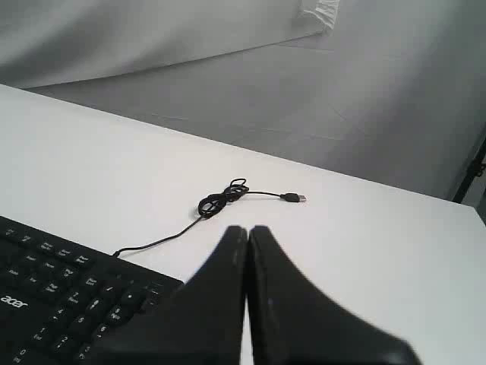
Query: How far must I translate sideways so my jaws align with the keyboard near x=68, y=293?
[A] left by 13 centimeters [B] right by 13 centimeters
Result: [A] left by 13 centimeters
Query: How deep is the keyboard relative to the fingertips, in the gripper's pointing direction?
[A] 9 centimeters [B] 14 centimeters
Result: [B] 14 centimeters
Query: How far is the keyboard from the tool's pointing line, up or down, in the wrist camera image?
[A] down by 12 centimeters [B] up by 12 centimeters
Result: [A] down by 12 centimeters
